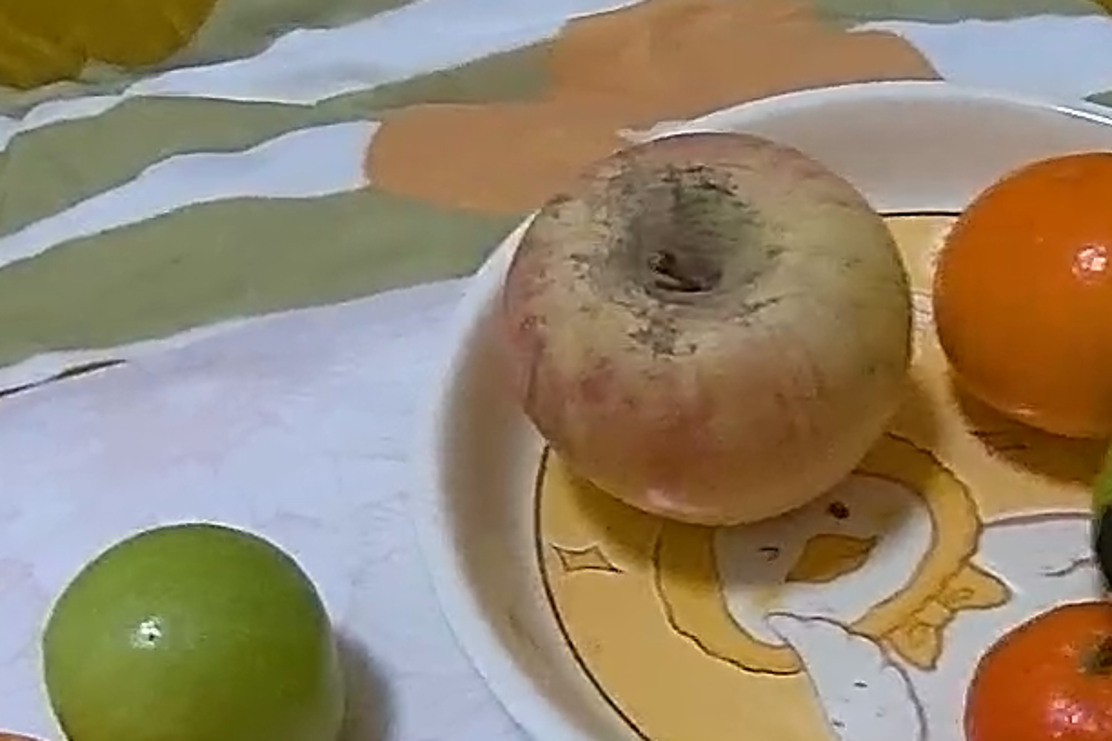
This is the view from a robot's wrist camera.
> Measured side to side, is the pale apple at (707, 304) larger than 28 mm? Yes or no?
yes
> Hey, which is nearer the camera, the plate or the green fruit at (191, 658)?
the green fruit
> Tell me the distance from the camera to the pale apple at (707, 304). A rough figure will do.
around 220 mm
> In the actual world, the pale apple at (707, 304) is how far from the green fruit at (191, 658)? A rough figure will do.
around 102 mm
